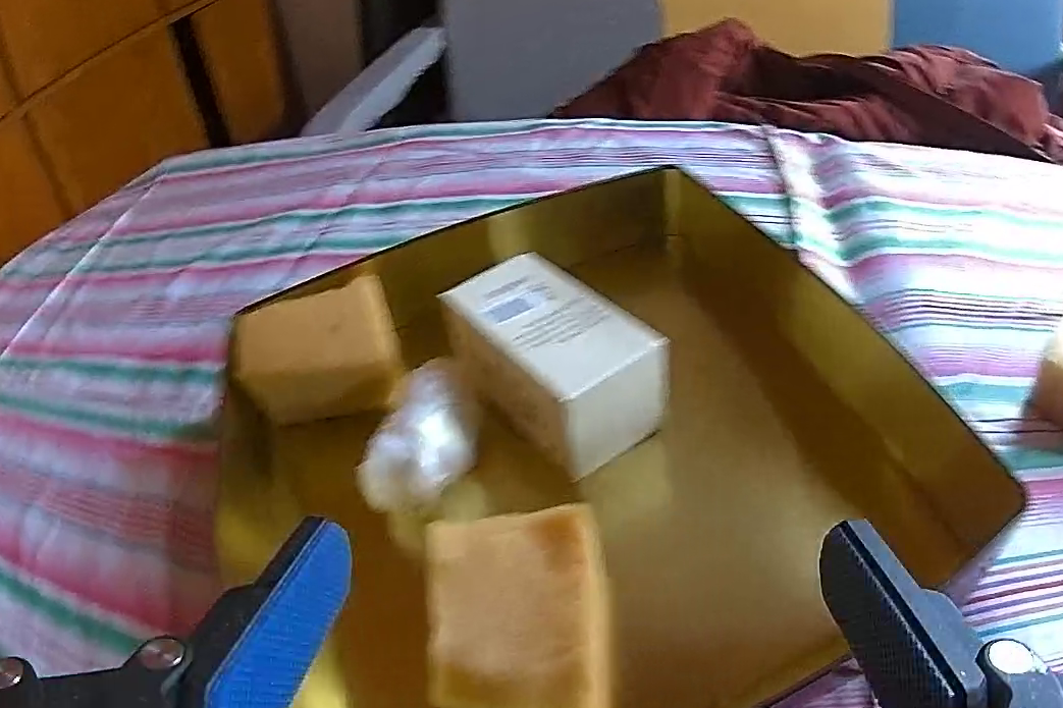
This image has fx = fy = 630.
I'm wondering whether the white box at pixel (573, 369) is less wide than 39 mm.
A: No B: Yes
A
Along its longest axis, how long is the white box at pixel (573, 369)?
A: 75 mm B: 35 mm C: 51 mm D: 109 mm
D
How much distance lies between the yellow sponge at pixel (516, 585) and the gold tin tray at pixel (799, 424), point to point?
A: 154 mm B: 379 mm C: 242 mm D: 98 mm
A
